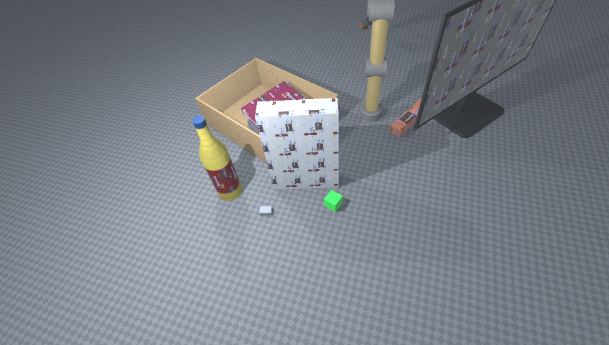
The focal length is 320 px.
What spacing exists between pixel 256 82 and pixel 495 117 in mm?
898

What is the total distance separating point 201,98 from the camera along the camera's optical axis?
114.3 centimetres

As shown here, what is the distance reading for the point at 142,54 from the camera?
1.574m

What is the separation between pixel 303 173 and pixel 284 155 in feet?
0.308

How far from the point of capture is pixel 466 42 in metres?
0.833

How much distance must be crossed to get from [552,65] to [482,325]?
1104mm

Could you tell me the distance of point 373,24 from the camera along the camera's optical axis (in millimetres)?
918

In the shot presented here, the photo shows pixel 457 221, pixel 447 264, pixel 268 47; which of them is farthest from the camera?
pixel 268 47

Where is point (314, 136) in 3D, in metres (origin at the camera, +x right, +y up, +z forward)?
(0.025, 0.090, 0.819)

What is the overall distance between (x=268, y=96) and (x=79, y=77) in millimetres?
1001

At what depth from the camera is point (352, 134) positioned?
1.128 meters

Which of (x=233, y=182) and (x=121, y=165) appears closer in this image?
(x=233, y=182)

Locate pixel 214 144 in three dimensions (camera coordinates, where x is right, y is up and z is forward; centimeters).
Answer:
(-23.3, 7.1, 83.3)

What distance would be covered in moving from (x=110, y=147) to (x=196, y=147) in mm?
328

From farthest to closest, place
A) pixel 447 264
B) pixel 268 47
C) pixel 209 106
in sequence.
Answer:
pixel 268 47, pixel 209 106, pixel 447 264

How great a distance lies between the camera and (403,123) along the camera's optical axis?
43.04 inches

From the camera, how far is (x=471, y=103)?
1.136 m

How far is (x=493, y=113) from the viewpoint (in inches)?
44.05

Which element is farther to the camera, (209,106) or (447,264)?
(209,106)

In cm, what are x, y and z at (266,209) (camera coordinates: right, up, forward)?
(-11.0, -10.8, 94.1)

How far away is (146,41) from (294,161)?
1268mm

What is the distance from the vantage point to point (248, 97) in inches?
51.06

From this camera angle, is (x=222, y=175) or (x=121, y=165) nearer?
(x=222, y=175)
